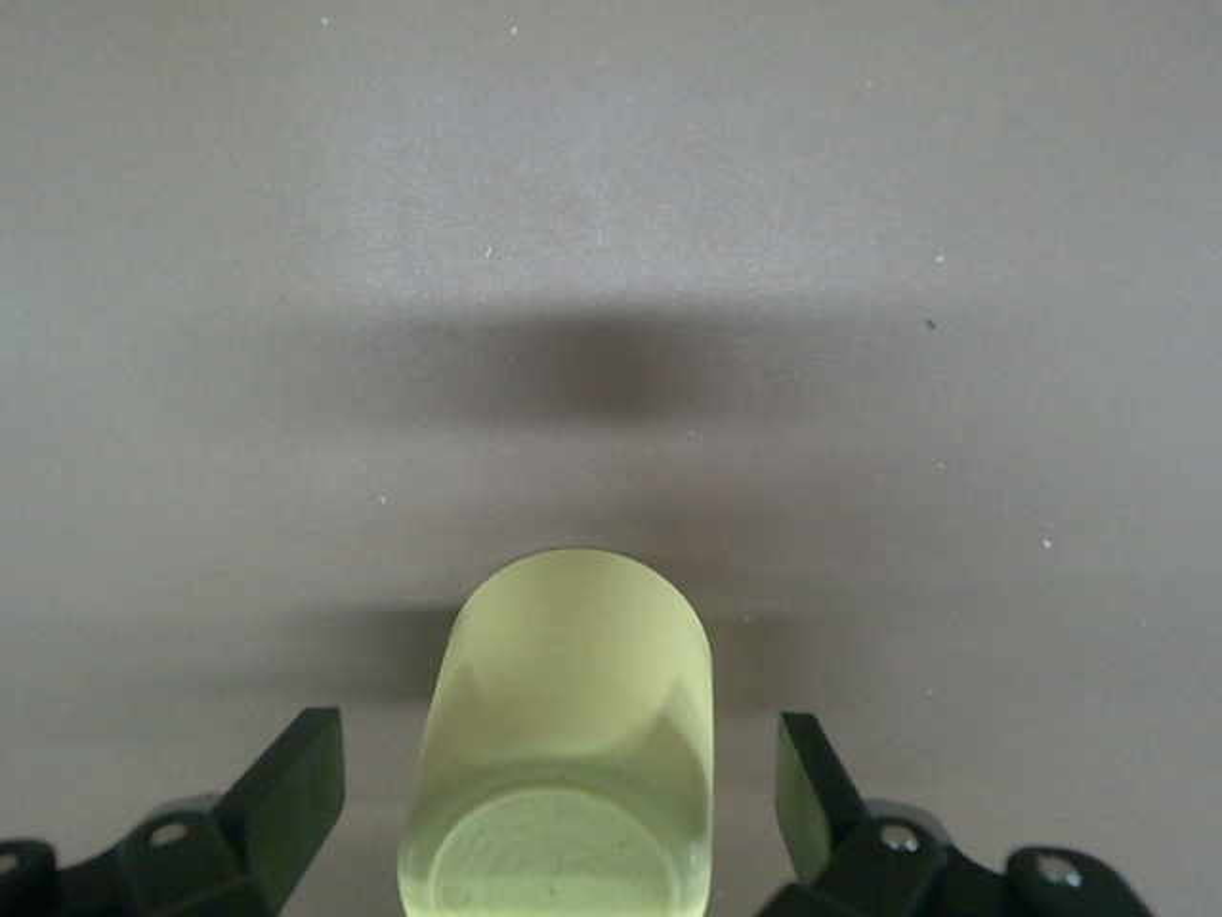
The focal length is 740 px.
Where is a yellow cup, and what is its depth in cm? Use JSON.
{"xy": [566, 768], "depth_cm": 12.4}
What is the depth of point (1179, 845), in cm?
21.7
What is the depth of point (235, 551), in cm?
20.4
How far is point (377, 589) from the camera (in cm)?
20.6
